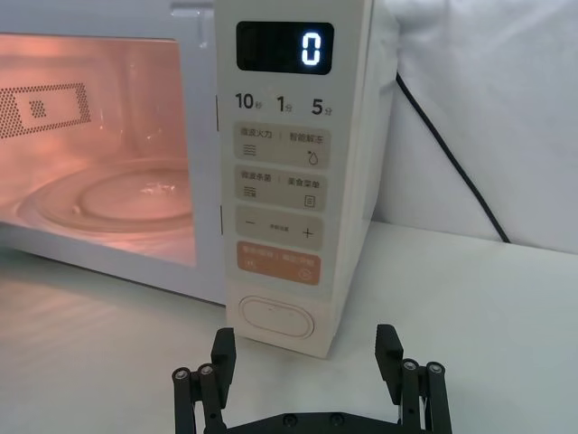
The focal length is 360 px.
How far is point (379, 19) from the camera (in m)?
0.21
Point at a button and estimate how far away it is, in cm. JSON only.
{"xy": [284, 228], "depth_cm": 22.7}
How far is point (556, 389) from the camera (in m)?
0.26
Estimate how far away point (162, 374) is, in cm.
26.0
